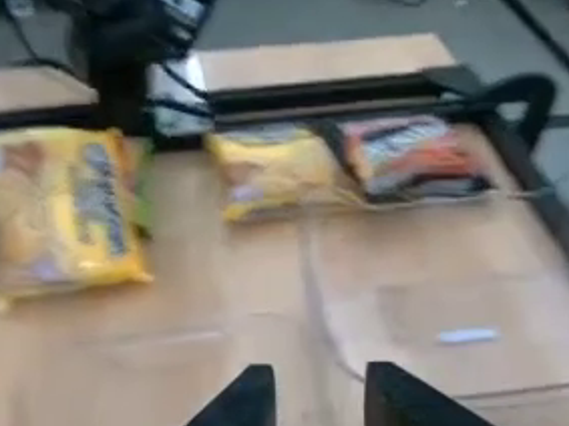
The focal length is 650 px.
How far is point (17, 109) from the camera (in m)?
0.670
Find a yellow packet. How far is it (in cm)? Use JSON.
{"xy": [53, 169], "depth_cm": 52.2}
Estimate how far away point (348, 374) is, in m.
0.477
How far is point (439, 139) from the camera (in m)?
0.599
